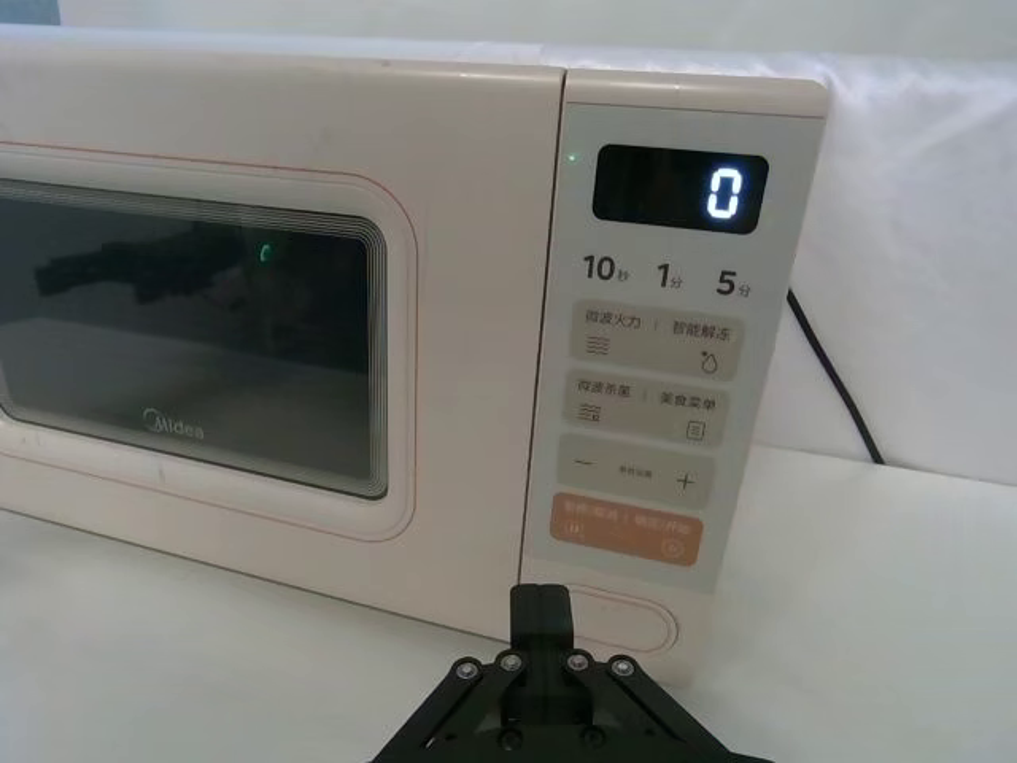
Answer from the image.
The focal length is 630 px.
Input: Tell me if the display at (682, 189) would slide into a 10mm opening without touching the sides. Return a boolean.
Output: false
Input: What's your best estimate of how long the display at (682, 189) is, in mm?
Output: around 53mm
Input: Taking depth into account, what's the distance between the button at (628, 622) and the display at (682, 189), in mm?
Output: around 175mm
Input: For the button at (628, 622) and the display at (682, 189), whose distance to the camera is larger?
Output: the button
